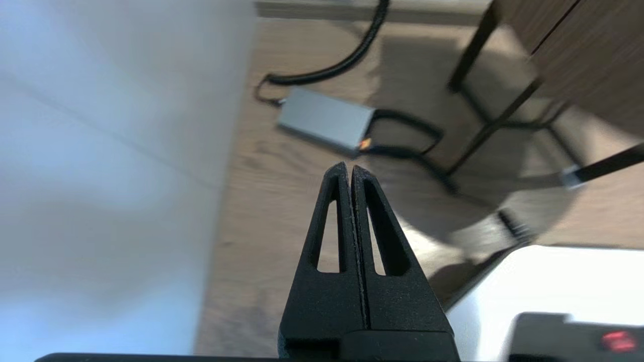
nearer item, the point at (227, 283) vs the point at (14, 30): the point at (14, 30)
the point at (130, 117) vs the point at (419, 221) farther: the point at (419, 221)
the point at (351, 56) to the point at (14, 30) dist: 66.3 cm
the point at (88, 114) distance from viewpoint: 39.1 cm
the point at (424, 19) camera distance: 84.1 cm
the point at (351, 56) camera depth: 82.7 cm
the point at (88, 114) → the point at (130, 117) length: 6.9 cm
